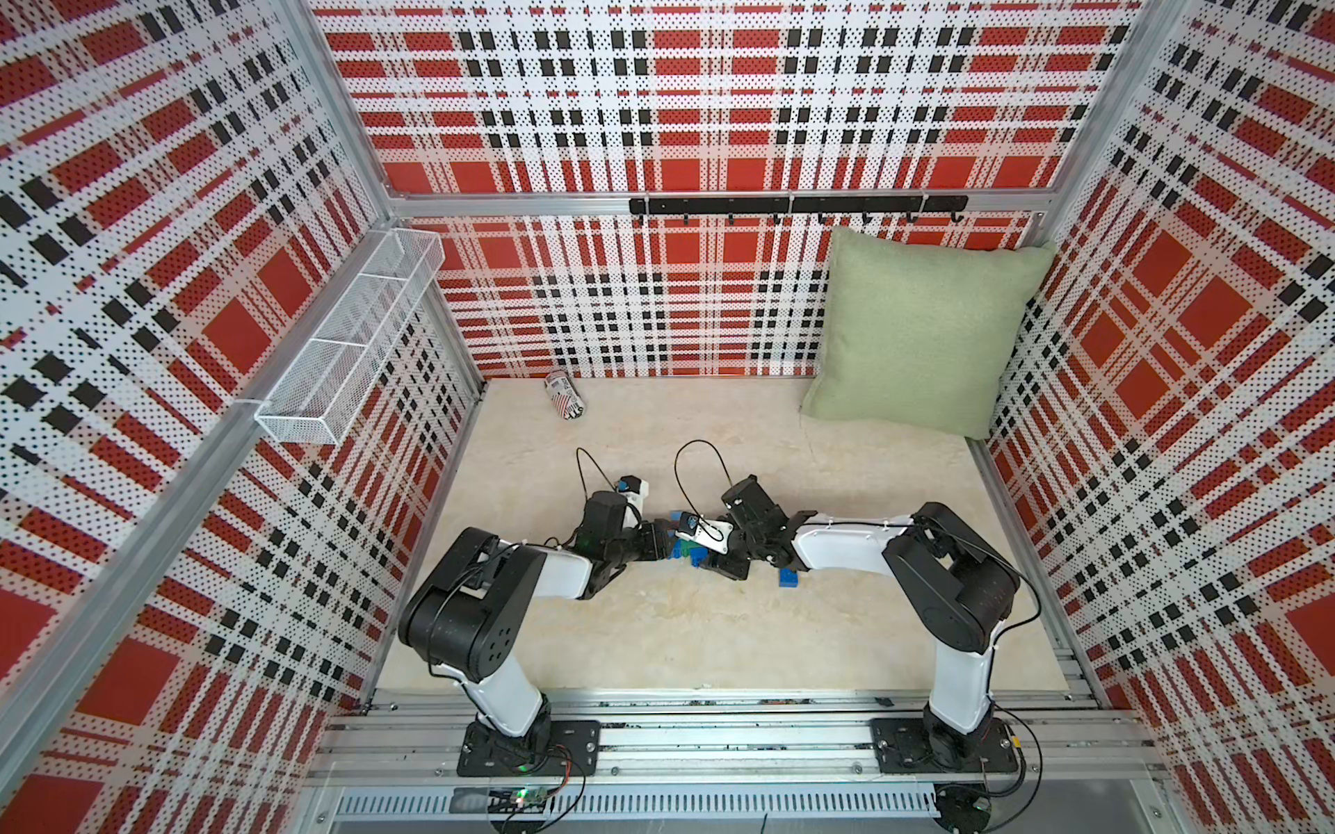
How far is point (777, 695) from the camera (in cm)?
81.6
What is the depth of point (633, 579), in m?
0.925
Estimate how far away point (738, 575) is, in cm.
85.1
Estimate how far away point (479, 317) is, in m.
1.123
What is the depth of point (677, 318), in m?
1.160
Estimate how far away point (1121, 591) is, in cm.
80.4
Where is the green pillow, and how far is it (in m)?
(904, 320), 0.986 m
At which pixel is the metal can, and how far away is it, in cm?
(569, 403), 115.7 cm
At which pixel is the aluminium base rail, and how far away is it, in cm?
(666, 763), 74.2 cm
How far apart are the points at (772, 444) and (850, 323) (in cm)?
29.9
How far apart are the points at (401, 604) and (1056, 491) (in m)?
1.233
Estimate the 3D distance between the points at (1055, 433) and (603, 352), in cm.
96.2
